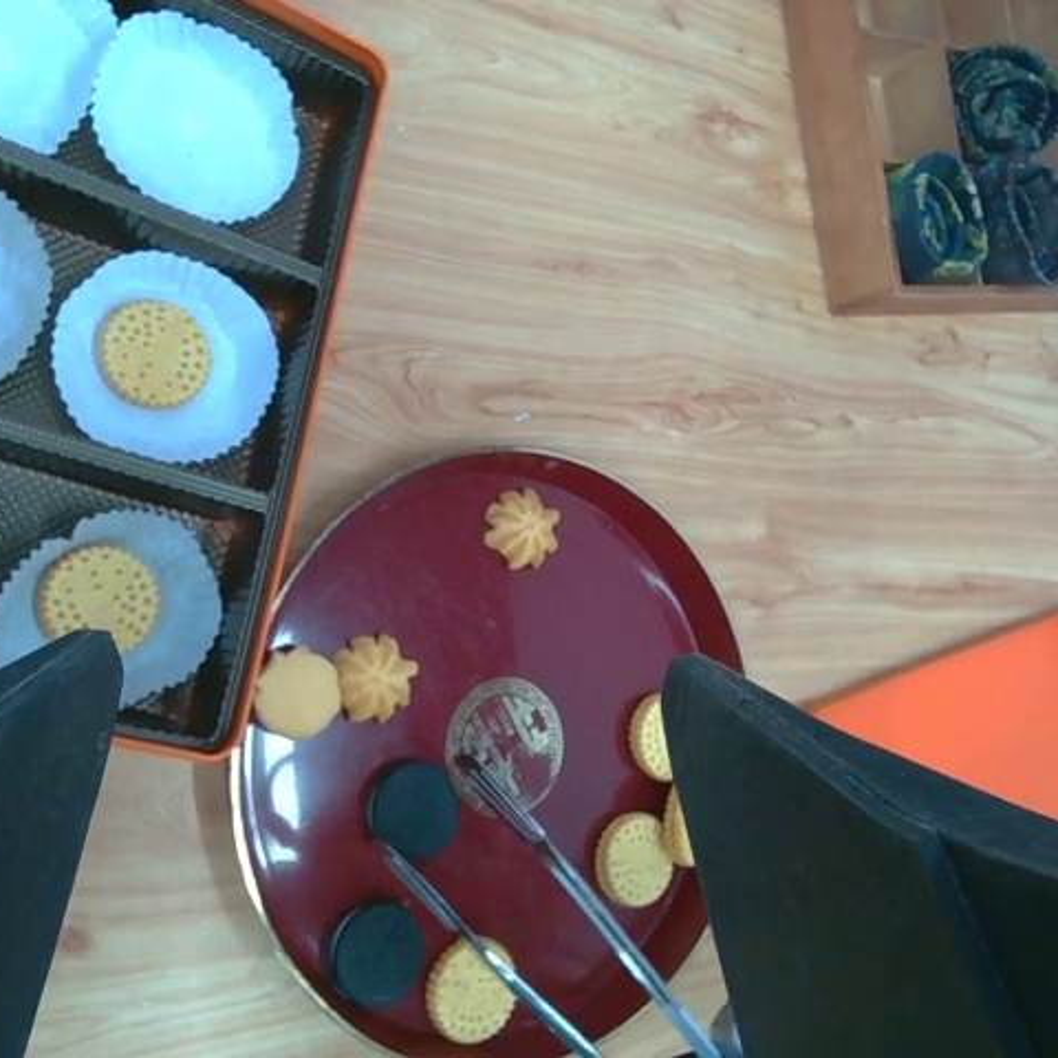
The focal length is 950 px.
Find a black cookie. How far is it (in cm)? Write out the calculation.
Position in the image: (411, 807)
Edges: (393, 845), (440, 770)
Span in the image = sqrt((440 - 393)**2 + (845 - 770)**2) = 89 px
Real span ~ 4.1 cm
Distance from the camera = focal length * real span / span in the image = 950 * 4.1 / 89 = 43.8 cm
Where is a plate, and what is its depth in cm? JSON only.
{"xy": [430, 587], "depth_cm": 47.4}
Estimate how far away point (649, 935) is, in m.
0.513
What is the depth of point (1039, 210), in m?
0.638
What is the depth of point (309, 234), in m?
0.440
